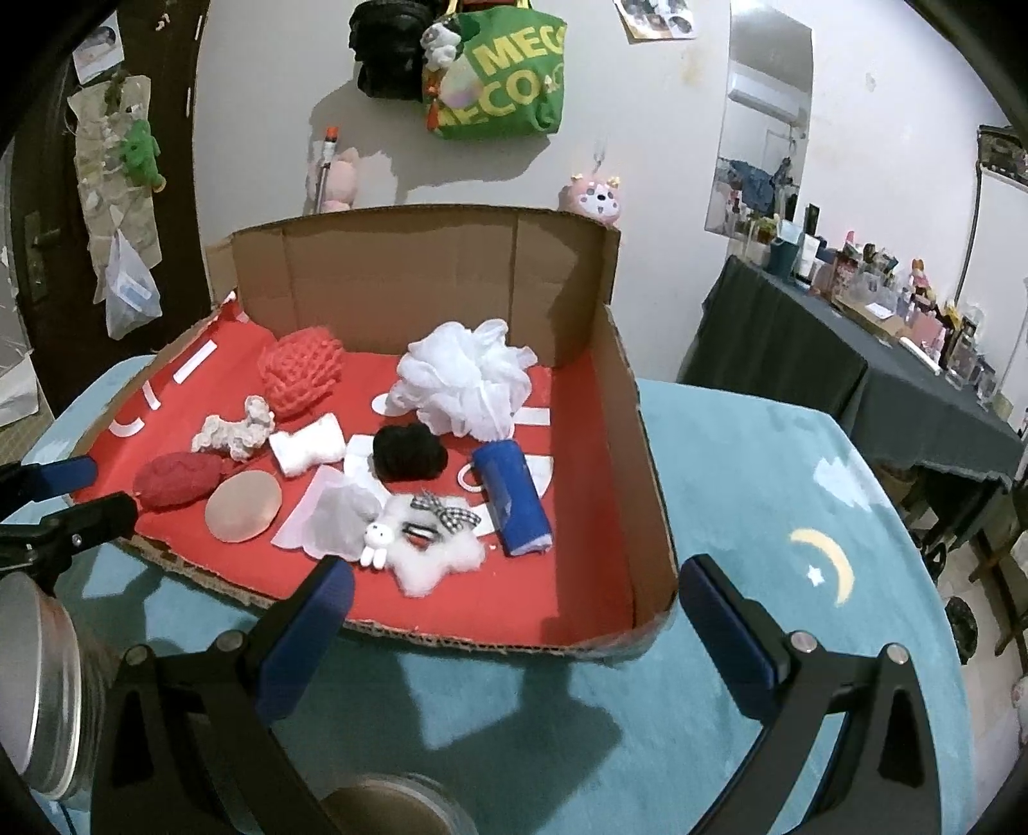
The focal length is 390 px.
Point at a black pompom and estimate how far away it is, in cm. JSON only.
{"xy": [405, 453], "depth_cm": 21.8}
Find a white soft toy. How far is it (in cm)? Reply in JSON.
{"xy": [305, 448], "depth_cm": 21.5}
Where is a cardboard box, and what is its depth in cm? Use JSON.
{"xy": [380, 277], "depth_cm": 30.0}
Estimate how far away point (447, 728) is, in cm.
13.1
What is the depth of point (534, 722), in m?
0.136
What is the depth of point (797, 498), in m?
0.245
